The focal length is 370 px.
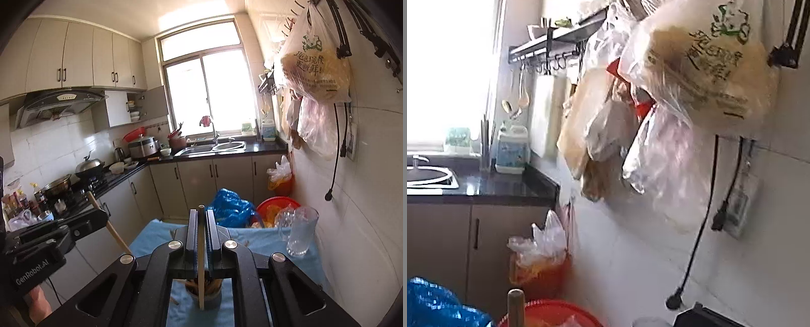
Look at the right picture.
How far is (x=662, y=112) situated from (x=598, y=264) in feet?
1.954

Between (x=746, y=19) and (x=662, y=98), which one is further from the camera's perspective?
(x=662, y=98)

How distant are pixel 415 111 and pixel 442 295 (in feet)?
4.066

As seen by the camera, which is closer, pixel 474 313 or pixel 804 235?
pixel 804 235

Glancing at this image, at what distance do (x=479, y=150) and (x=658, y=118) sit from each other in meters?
1.357

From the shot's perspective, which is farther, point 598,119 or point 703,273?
point 598,119

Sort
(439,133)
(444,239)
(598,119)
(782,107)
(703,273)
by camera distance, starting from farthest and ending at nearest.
(439,133) > (444,239) > (598,119) > (703,273) > (782,107)

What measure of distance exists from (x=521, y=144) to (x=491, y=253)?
605 millimetres

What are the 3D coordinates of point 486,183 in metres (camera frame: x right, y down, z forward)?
(-0.522, 0.076, 1.550)

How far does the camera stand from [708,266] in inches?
28.48

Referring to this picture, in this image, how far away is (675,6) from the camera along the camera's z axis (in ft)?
1.866

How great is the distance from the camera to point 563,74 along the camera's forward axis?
1480 millimetres

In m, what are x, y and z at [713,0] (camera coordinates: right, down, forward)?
(0.181, -0.270, 0.552)

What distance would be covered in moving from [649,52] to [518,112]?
4.216 ft

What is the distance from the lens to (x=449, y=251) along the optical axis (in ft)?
4.344

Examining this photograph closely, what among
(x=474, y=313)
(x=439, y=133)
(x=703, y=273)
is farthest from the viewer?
(x=439, y=133)

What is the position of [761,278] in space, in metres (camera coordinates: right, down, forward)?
(0.278, 0.182, 0.600)

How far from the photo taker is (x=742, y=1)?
55.2 cm

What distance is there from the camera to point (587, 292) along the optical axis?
117.6 cm

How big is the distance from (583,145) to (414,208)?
0.690 meters

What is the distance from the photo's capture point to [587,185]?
1.109 m

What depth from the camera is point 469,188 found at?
140.3 centimetres

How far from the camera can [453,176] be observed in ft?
5.086
